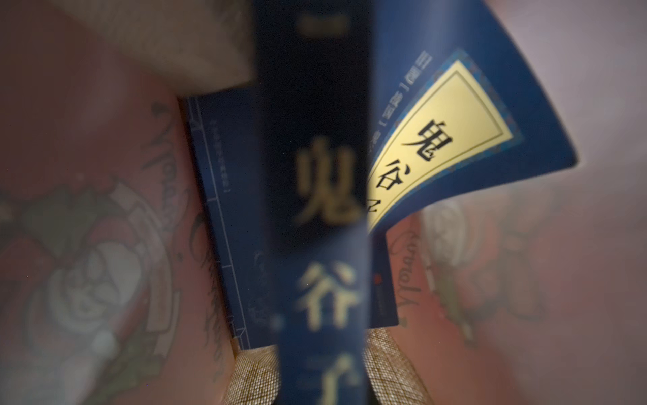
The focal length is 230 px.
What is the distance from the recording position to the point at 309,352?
4.3cm

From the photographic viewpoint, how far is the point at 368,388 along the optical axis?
0.062 meters

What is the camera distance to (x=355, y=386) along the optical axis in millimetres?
61

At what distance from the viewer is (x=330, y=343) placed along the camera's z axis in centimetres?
4.3

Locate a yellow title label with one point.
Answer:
[451,140]

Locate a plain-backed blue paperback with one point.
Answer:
(223, 210)
